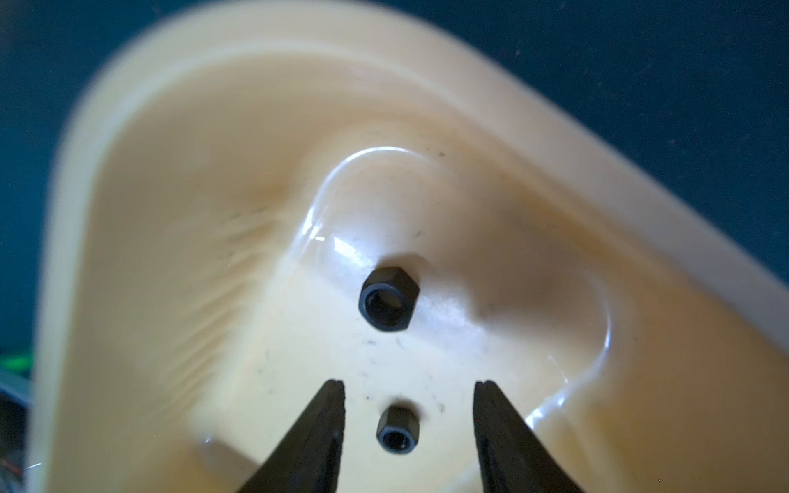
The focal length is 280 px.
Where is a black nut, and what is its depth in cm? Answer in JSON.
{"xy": [390, 290], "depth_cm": 9.7}
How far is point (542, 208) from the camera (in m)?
0.093
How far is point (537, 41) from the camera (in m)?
0.081
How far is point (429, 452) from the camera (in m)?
0.134
